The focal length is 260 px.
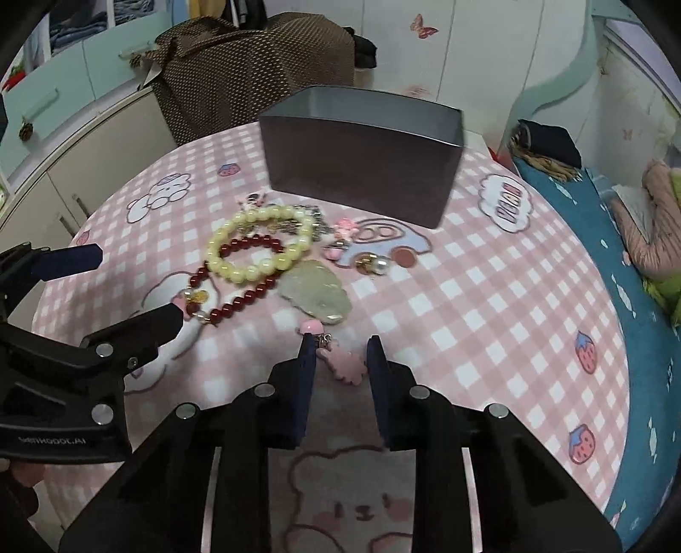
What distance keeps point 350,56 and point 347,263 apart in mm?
917

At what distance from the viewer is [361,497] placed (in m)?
0.086

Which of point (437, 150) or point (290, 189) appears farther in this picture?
point (290, 189)

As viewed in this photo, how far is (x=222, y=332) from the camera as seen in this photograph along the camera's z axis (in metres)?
0.134

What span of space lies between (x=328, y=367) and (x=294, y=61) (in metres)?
0.700

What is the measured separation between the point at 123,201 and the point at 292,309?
253 millimetres

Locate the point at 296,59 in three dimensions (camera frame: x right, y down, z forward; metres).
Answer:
(-0.111, -0.554, 0.493)

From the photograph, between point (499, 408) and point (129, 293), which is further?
point (129, 293)

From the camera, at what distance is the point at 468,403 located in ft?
0.365

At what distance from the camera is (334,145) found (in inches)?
6.13

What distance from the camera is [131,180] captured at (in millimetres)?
242

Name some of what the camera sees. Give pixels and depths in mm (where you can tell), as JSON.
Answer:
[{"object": "pink bead", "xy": [310, 326], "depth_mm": 137}, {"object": "blue-covered bed", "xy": [617, 298]}, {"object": "open grey box", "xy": [361, 171], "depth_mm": 165}, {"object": "pink charm", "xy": [344, 365], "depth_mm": 125}, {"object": "pink checked cloth", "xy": [489, 298], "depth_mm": 147}, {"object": "red bead bracelet", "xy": [252, 298]}]

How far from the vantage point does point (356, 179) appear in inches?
6.77

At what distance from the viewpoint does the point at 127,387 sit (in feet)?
0.355

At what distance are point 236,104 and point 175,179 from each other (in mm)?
494

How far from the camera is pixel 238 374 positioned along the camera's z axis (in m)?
0.121

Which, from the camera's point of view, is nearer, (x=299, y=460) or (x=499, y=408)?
(x=499, y=408)

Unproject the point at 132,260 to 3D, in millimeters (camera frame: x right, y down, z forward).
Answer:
(-169, -14, 164)
